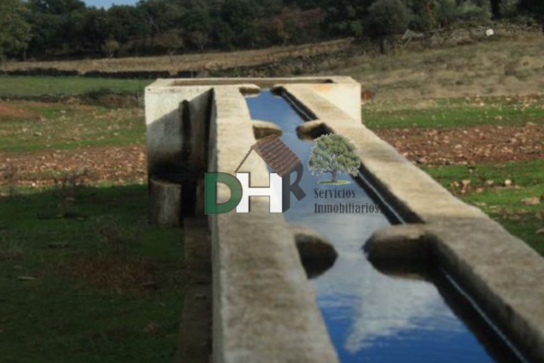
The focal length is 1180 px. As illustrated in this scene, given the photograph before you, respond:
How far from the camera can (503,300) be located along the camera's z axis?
14.5 ft

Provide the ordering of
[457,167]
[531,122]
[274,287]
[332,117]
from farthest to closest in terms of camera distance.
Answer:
1. [531,122]
2. [457,167]
3. [332,117]
4. [274,287]

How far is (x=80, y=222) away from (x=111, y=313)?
4091 mm

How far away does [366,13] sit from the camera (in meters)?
57.8

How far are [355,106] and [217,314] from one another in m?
8.44

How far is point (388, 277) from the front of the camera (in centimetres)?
560

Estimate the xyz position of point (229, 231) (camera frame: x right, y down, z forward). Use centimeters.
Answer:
(-20, 24, 558)

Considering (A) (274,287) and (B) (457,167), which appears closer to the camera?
(A) (274,287)

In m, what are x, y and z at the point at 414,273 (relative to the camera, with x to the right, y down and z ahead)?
(0.68, 0.44, 5.61)

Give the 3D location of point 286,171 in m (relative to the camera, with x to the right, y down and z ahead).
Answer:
(0.10, -0.07, 8.24)

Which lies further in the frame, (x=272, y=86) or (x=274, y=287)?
(x=272, y=86)

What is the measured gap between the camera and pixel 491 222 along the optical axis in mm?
5754

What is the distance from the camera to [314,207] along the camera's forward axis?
24.6ft

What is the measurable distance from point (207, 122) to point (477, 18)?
160 ft

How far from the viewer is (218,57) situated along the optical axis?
194 feet

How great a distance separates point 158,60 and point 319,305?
190 feet

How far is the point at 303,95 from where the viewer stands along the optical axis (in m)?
12.1

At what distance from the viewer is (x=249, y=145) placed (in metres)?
8.09

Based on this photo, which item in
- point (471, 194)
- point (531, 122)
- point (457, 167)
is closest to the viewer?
point (471, 194)

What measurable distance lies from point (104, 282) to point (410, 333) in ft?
13.9

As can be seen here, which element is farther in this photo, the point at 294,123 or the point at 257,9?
the point at 257,9

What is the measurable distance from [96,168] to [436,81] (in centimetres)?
1829

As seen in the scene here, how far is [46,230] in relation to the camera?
446 inches
